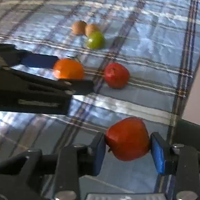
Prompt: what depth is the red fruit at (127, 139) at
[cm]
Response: The red fruit at (127, 139) sits about 12.4 cm away.

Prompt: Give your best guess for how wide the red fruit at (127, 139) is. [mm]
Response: 26 mm wide.

